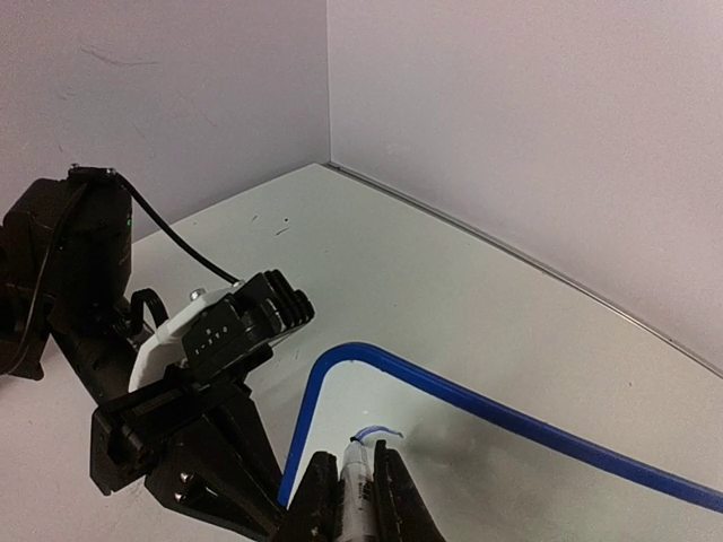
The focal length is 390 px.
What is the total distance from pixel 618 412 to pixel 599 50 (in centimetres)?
39.6

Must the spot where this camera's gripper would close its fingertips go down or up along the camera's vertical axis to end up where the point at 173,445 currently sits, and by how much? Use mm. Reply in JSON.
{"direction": "down", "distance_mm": 27}

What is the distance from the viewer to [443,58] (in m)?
0.495

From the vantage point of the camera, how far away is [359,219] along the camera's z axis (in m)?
0.582

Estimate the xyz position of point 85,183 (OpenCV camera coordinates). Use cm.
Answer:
(-13.9, -4.6, 16.6)

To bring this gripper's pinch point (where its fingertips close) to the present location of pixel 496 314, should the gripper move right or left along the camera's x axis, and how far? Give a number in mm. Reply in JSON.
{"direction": "right", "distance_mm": 162}

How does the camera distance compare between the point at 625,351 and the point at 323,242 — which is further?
the point at 323,242

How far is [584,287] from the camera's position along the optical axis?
485mm

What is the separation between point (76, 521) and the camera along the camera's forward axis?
0.225m

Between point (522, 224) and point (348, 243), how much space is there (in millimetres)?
255

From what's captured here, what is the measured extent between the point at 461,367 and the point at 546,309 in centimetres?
14.6

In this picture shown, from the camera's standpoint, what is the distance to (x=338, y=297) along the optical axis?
0.451m

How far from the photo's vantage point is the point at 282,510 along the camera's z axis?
0.157m

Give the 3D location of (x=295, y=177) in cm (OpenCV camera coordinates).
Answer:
(-10.7, -17.4, 69.9)

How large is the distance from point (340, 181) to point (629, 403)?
1.853 ft

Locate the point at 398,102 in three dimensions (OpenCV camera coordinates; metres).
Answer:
(0.074, -0.279, 0.596)

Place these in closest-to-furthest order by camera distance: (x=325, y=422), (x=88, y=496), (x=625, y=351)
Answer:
1. (x=325, y=422)
2. (x=88, y=496)
3. (x=625, y=351)

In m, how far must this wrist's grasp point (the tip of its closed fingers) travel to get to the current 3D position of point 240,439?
0.104

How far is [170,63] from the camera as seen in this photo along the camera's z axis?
0.471m

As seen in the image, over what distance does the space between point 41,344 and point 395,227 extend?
47.2 centimetres

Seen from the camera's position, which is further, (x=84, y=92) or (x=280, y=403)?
(x=84, y=92)

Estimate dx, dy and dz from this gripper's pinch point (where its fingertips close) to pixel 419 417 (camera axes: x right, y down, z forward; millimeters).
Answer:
(22, 1, 38)

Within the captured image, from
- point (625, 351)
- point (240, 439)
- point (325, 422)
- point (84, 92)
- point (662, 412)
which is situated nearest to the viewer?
point (325, 422)

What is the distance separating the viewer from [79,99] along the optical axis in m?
0.400

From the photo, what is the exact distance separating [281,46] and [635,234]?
615 mm

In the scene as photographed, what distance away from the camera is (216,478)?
0.492 ft

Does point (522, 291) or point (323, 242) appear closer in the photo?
point (522, 291)
